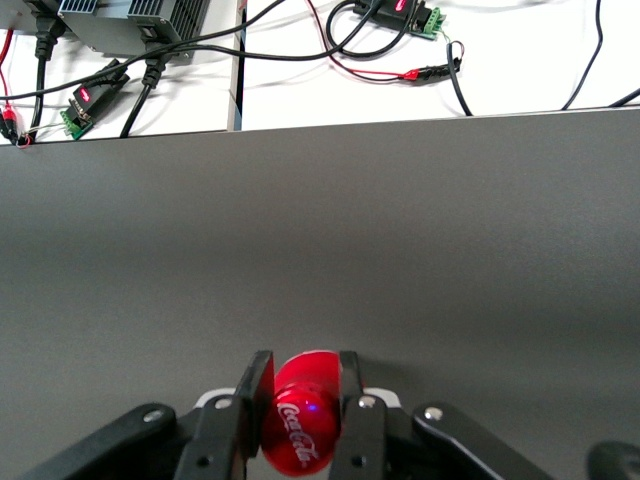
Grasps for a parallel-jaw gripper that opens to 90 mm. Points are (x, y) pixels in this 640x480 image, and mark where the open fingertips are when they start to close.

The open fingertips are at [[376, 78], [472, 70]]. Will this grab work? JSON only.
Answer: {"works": true}

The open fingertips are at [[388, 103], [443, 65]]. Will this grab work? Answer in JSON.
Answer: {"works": false, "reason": "finger_hits_object"}

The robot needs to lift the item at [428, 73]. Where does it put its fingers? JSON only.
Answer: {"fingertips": [[404, 90], [458, 58]]}

